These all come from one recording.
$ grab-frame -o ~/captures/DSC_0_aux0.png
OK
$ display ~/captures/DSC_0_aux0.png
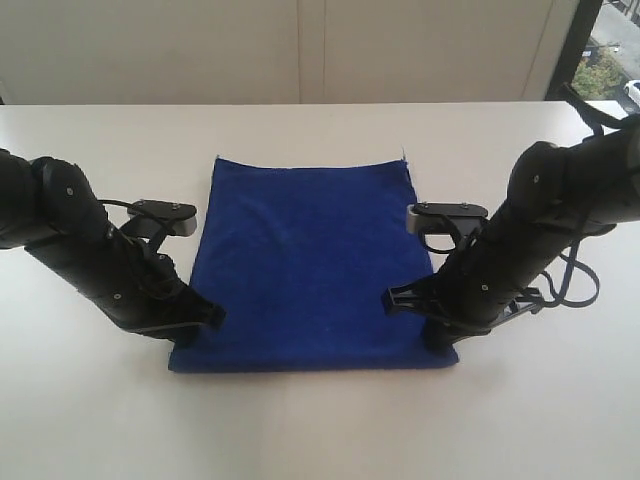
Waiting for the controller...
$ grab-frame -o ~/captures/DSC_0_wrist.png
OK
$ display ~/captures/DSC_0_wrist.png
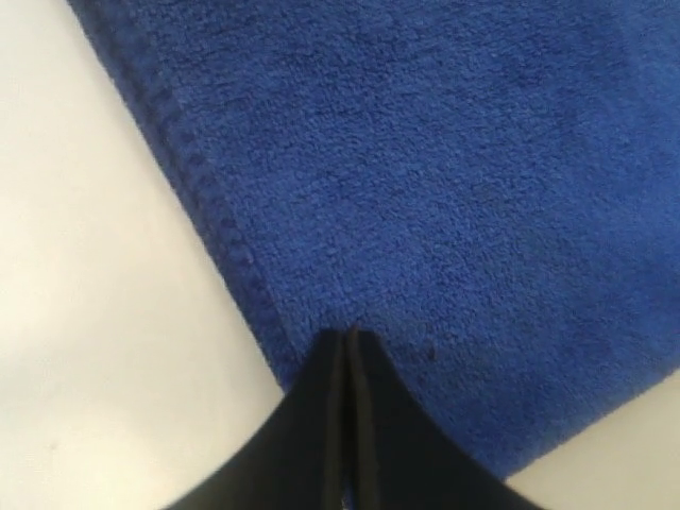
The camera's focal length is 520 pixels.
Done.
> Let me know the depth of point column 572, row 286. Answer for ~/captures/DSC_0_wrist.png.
154 mm
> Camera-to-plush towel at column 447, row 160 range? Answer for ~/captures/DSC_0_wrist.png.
143 mm
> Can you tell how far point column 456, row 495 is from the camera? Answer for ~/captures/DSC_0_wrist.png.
61 mm
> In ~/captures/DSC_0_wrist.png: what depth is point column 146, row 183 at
122 mm
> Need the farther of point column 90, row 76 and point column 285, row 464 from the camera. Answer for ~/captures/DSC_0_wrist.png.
point column 90, row 76
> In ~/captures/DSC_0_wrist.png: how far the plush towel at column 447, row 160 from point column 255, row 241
57 mm
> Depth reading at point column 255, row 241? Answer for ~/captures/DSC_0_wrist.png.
128 mm
